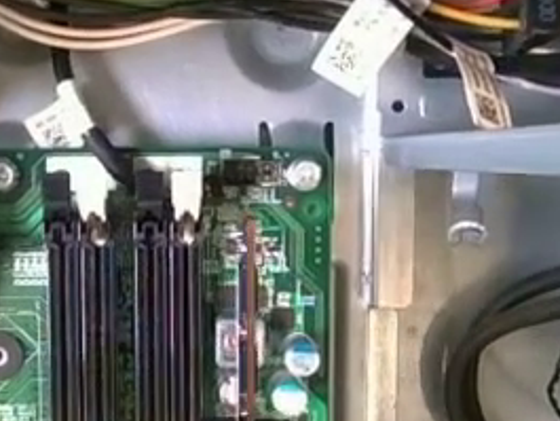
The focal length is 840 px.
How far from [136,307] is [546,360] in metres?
0.11

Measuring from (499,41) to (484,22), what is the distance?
0.01m

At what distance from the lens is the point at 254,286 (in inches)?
7.92

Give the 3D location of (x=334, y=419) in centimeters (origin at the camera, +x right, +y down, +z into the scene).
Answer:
(1.4, 5.4, 21.8)

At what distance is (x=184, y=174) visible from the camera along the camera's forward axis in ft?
0.60

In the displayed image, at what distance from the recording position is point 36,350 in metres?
0.20

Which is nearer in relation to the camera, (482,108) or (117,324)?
(482,108)

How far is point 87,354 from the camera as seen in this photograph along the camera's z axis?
0.632 ft

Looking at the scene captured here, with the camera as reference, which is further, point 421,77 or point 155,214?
point 421,77

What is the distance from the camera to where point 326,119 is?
8.37 inches

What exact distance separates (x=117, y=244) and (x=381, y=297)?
2.67 inches

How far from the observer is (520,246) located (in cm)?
22.6

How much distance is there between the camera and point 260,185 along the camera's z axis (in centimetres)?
20.1

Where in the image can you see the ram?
(246, 337)

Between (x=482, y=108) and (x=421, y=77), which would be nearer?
(x=482, y=108)

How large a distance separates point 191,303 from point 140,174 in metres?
0.03

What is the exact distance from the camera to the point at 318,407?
0.21 m

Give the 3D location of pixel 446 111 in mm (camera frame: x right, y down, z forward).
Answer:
(40, -24, 211)
